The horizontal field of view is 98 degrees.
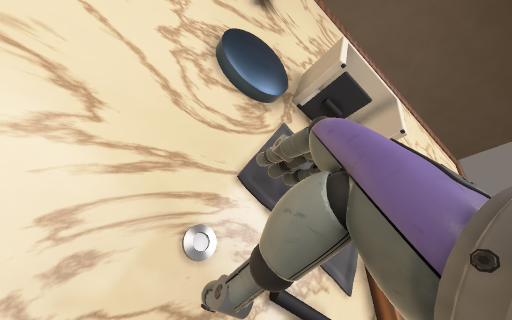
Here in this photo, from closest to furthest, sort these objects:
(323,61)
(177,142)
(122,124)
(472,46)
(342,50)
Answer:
(122,124)
(177,142)
(342,50)
(323,61)
(472,46)

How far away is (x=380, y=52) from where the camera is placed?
3640mm

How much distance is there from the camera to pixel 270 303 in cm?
26.8

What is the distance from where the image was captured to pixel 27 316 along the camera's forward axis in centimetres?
15.7

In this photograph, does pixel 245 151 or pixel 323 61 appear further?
pixel 323 61

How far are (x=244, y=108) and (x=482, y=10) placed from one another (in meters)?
4.380

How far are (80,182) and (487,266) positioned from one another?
0.865ft

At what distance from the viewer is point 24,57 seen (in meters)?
0.224

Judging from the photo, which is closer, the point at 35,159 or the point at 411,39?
the point at 35,159

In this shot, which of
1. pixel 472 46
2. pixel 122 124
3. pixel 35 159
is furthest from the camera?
pixel 472 46

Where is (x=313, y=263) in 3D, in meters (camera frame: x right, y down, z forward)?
(0.022, 0.040, 0.086)

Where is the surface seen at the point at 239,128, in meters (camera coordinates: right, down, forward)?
(-0.027, -0.051, 0.365)

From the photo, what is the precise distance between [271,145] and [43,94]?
0.291 m

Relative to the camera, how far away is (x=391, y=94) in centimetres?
55.1

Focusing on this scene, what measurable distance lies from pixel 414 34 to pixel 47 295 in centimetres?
451.6

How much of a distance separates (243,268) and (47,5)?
1.198 ft

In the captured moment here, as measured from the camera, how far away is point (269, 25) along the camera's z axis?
60.5 cm

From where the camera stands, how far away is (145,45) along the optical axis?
0.322 meters

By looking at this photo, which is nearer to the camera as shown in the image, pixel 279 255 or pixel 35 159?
pixel 279 255

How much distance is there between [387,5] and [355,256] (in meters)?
4.079

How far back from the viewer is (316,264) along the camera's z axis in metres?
0.087

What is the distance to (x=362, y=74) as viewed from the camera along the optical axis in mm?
540

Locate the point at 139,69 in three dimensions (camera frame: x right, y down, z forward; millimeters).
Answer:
(-155, -121, 299)
